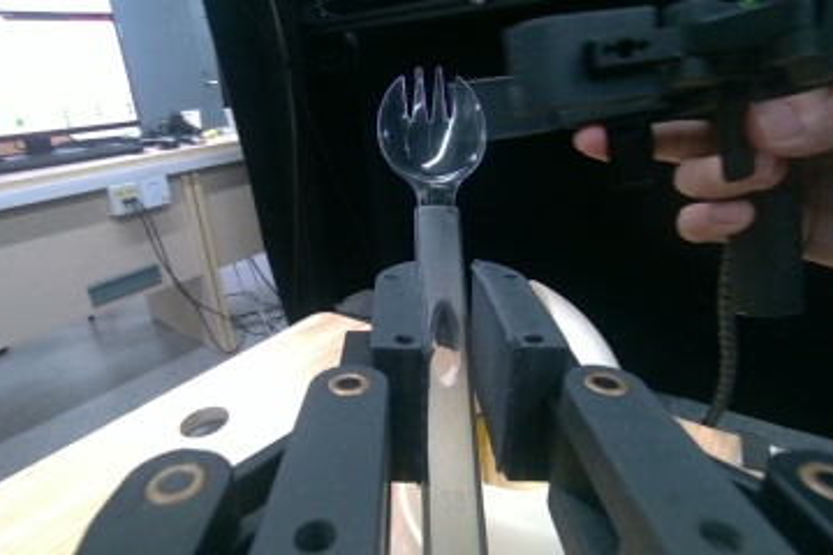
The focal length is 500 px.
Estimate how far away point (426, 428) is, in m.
0.083
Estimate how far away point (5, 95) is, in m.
1.567
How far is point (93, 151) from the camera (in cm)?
160.4
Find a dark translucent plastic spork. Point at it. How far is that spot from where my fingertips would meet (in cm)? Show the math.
Where the fingertips would meet: at (436, 311), depth ≈ 11.4 cm
Dark translucent plastic spork: at (431, 137), depth ≈ 12.7 cm
Forward = object depth - fingertip depth = 12.7 - 11.4 = 1.3 cm
Right of the fingertips ≈ 0.0 cm
Down from the fingertips ≈ -4.3 cm
Straight-line distance = √(forward² + right² + down²) = √(1.3² + 0.0² + (-4.3)²) = 4.5 cm
